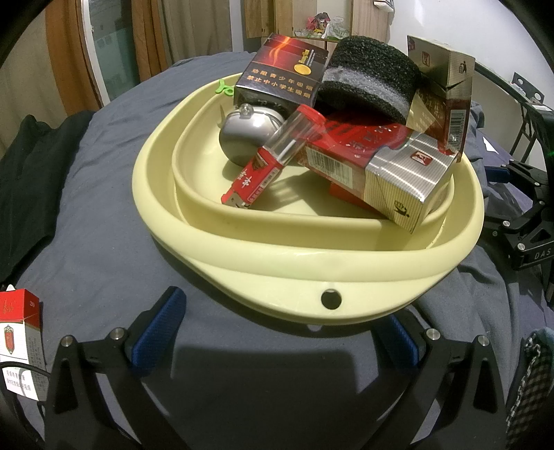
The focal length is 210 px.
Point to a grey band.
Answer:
[371,80]

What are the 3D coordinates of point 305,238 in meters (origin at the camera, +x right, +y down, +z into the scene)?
(0.015, 0.004, 0.105)

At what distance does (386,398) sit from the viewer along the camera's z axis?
76 millimetres

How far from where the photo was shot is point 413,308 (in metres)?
0.103

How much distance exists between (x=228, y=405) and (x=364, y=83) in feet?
0.628

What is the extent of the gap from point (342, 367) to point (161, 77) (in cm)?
66.1

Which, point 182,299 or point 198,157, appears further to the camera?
point 198,157

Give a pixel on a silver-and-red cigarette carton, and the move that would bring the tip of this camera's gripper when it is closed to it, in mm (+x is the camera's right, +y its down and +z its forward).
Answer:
(381,166), offset (51, -65, -39)

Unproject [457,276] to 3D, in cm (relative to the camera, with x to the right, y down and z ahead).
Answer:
(12.6, 3.2, 10.6)

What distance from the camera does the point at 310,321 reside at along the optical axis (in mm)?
78

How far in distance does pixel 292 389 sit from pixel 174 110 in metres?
0.235

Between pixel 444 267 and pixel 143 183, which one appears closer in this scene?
pixel 444 267

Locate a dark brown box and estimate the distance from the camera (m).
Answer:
(280, 76), 0.125 m

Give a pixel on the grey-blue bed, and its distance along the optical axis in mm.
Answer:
(97,194), 167 mm

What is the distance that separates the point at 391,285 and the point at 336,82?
0.120 m

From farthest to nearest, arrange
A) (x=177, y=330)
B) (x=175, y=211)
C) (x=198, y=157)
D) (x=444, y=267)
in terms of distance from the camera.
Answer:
(x=198, y=157), (x=175, y=211), (x=177, y=330), (x=444, y=267)

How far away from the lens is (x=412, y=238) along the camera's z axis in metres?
0.102

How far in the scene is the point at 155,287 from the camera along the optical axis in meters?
0.115

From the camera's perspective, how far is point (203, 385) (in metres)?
0.084

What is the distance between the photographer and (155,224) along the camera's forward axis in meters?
0.096

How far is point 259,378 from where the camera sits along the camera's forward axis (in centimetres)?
8.8

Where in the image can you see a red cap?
(312, 115)
